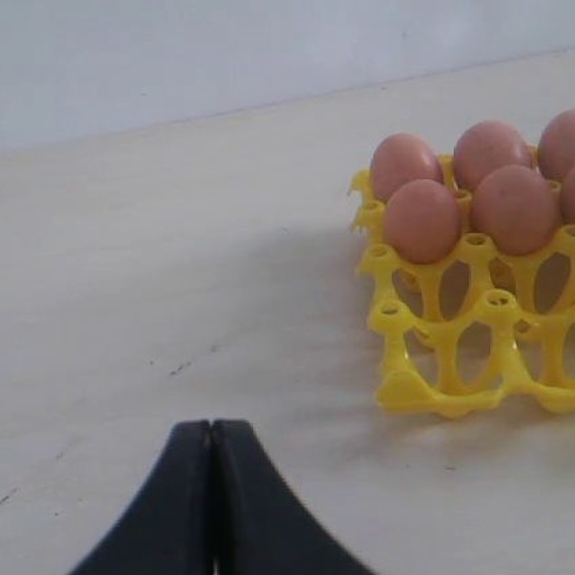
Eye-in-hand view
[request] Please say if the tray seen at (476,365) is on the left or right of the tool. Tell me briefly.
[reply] Right, judging by the image.
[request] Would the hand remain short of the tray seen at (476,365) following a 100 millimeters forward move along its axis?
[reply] Yes
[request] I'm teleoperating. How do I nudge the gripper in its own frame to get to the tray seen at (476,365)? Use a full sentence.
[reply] Go 135 millimeters to the right, 79 millimeters down and 199 millimeters forward.
